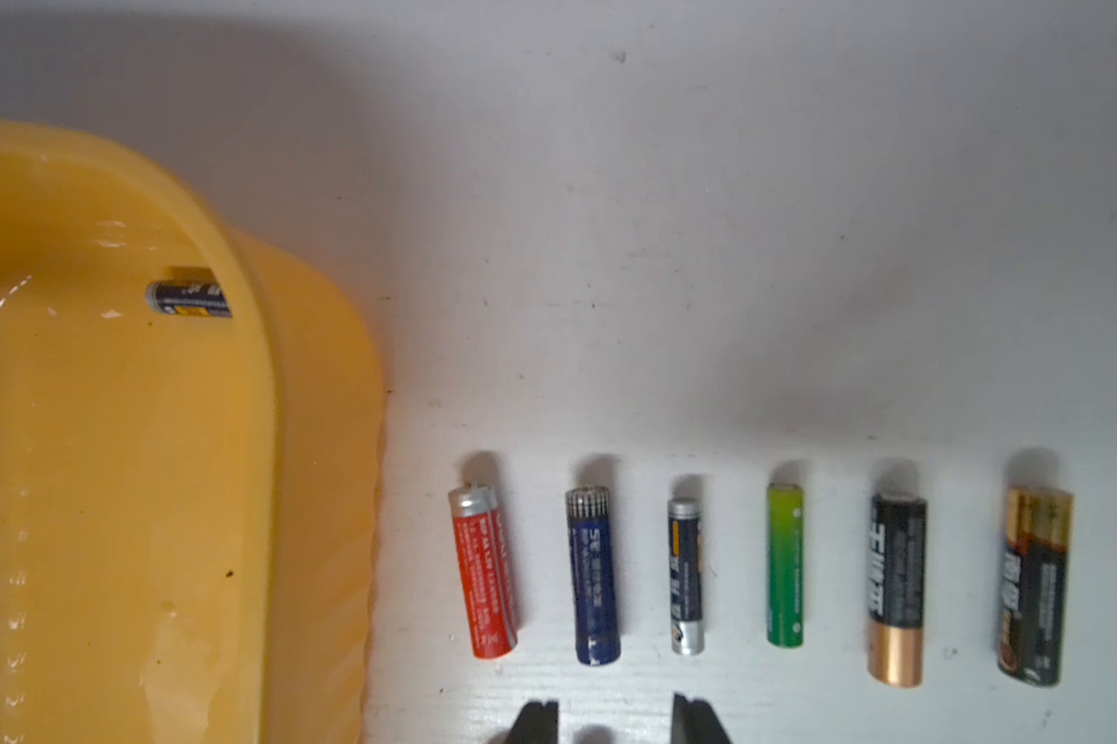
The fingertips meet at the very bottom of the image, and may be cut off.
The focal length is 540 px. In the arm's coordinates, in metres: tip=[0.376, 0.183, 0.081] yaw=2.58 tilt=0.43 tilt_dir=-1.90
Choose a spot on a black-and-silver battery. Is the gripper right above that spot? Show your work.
Black-and-silver battery: pixel (684, 512)
Going straight down, the gripper lands at: (632, 592)
Offset right in the image ≈ 0.015 m
Offset up in the image ≈ 0.025 m
Image right, in the arm's axes = (cos(yaw), sin(yaw)) = (cos(2.58), sin(2.58)) = (-0.846, 0.533)
Image up, in the arm's axes = (-sin(yaw), cos(yaw)) = (-0.533, -0.846)
Move = offset right × image right + offset up × image up = 0.015 × (-0.846, 0.533) + 0.025 × (-0.533, -0.846) = (-0.026, -0.013) m
Target = tip + move = (0.376, 0.183) + (-0.026, -0.013) = (0.350, 0.170) m
Length of the move = √((-0.026)² + (-0.013)²) = 0.029 m
Lined up (within 0.02 m)? 0.029 ≥ 0.02, so no
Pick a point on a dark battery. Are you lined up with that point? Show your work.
Dark battery: pixel (1039, 509)
Going straight down, the gripper lands at: (632, 592)
Offset right in the image ≈ 0.107 m
Offset up in the image ≈ 0.029 m
Image right, in the arm's axes = (cos(yaw), sin(yaw)) = (cos(2.58), sin(2.58)) = (-0.846, 0.533)
Image up, in the arm's axes = (-sin(yaw), cos(yaw)) = (-0.533, -0.846)
Move = offset right × image right + offset up × image up = 0.107 × (-0.846, 0.533) + 0.029 × (-0.533, -0.846) = (-0.106, 0.032) m
Target = tip + move = (0.376, 0.183) + (-0.106, 0.032) = (0.270, 0.215) m
Length of the move = √((-0.106)² + 0.032²) = 0.111 m
Lined up (within 0.02 m)? 0.111 ≥ 0.02, so no
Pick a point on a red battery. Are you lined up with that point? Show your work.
Red battery: pixel (472, 501)
Going straight down, the gripper lands at: (632, 592)
Offset right in the image ≈ -0.045 m
Offset up in the image ≈ 0.027 m
Image right, in the arm's axes = (cos(yaw), sin(yaw)) = (cos(2.58), sin(2.58)) = (-0.846, 0.533)
Image up, in the arm's axes = (-sin(yaw), cos(yaw)) = (-0.533, -0.846)
Move = offset right × image right + offset up × image up = -0.045 × (-0.846, 0.533) + 0.027 × (-0.533, -0.846) = (0.024, -0.047) m
Target = tip + move = (0.376, 0.183) + (0.024, -0.047) = (0.400, 0.136) m
Length of the move = √(0.024² + (-0.047)²) = 0.053 m
Lined up (within 0.02 m)? 0.053 ≥ 0.02, so no
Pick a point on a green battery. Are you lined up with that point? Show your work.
Green battery: pixel (785, 495)
Going straight down, the gripper lands at: (632, 592)
Offset right in the image ≈ 0.043 m
Offset up in the image ≈ 0.029 m
Image right, in the arm's axes = (cos(yaw), sin(yaw)) = (cos(2.58), sin(2.58)) = (-0.846, 0.533)
Image up, in the arm's axes = (-sin(yaw), cos(yaw)) = (-0.533, -0.846)
Move = offset right × image right + offset up × image up = 0.043 × (-0.846, 0.533) + 0.029 × (-0.533, -0.846) = (-0.052, -0.002) m
Target = tip + move = (0.376, 0.183) + (-0.052, -0.002) = (0.324, 0.181) m
Length of the move = √((-0.052)² + (-0.002)²) = 0.052 m
Lined up (within 0.02 m)? 0.052 ≥ 0.02, so no
